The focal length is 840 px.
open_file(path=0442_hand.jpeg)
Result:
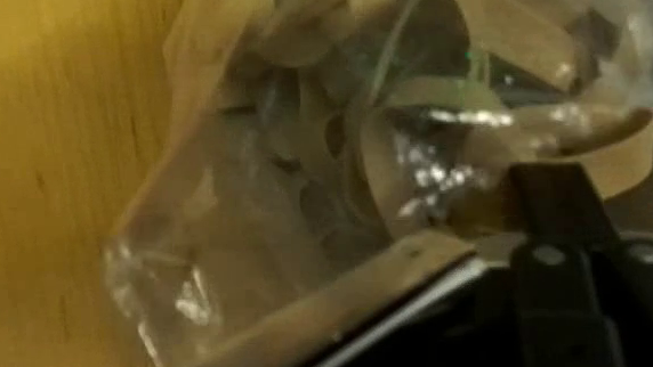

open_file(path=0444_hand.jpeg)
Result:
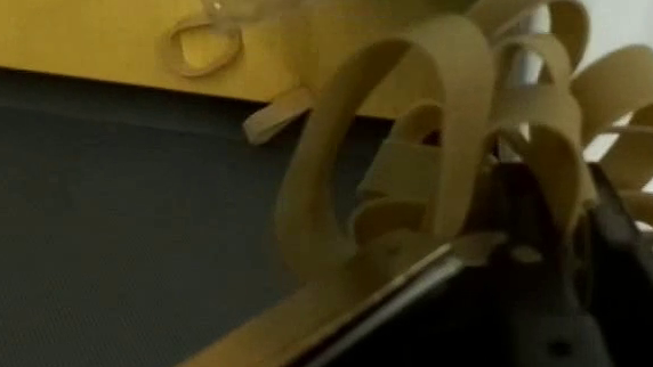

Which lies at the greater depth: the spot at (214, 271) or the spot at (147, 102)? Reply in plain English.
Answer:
In this photo, of the spot at (214, 271) and the spot at (147, 102), the more distant one is the spot at (147, 102).
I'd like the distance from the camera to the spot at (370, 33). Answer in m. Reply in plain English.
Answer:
The estimated depth of the spot at (370, 33) from the camera is 0.487 meters.
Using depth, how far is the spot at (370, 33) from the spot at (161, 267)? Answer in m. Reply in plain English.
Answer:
The vector from the spot at (370, 33) to the spot at (161, 267) has a length of 0.176 meters.
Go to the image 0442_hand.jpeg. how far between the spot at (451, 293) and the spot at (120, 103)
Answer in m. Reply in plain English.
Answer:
The direct distance between the spot at (451, 293) and the spot at (120, 103) works out to 0.276 meters.
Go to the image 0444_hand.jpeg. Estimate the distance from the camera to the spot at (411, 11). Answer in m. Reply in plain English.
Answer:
Judging by eye, the spot at (411, 11) is 0.473 meters from the camera.
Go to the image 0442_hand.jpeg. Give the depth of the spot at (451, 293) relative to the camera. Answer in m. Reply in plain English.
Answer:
The distance between the camera and the spot at (451, 293) comes out to 0.116 meters.
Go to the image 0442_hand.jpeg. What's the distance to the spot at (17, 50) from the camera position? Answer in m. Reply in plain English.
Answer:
From the lens, the spot at (17, 50) is about 0.354 meters away.
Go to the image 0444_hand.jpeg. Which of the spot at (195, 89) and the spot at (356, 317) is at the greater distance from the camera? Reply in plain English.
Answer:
Seen from the camera, of the spot at (195, 89) and the spot at (356, 317) the further one is the spot at (195, 89).
